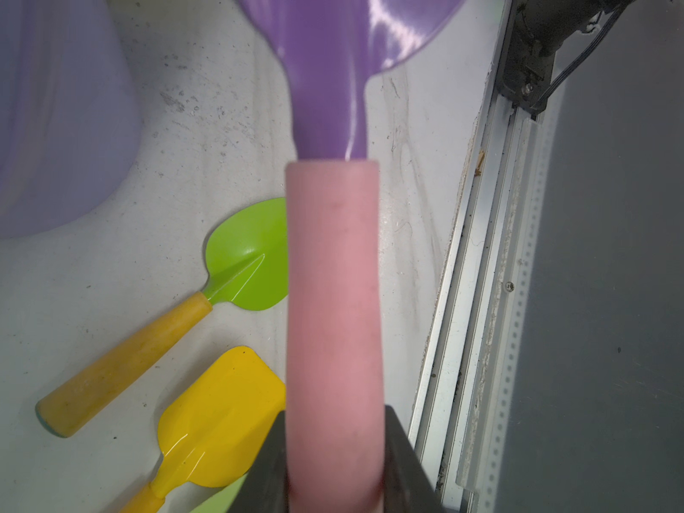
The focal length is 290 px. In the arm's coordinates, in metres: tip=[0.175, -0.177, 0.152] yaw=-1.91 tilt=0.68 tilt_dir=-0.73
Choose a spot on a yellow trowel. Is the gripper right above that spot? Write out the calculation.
Yellow trowel: at (214, 424)
Where the gripper would land: (318, 418)
Gap right in the picture ≈ -0.037 m
Gap up in the picture ≈ -0.046 m
Picture right, in the arm's axes = (cos(yaw), sin(yaw)) = (cos(-1.91), sin(-1.91)) = (-0.333, -0.943)
Picture up, in the arm's axes = (-sin(yaw), cos(yaw)) = (0.943, -0.333)
Move = gap right × picture right + gap up × picture up = -0.037 × (-0.333, -0.943) + (-0.046) × (0.943, -0.333) = (-0.031, 0.050) m
New position = tip + move = (0.175, -0.177) + (-0.031, 0.050) = (0.144, -0.127) m
Distance to move = √((-0.031)² + 0.050²) = 0.059 m
Lined up (within 0.02 m)? 0.059 ≥ 0.02, so no
